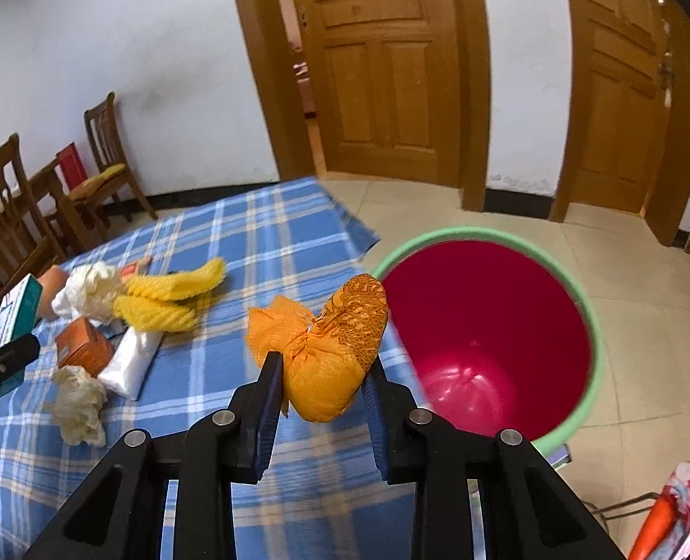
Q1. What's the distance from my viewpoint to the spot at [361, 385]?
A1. 10.7 cm

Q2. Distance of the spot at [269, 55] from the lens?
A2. 98.4 cm

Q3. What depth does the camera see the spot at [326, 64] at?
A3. 125.7 cm

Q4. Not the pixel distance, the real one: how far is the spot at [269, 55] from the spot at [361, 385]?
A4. 135.9 cm

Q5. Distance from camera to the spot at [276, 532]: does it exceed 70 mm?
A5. yes

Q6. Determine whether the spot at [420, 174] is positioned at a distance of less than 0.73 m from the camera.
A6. no

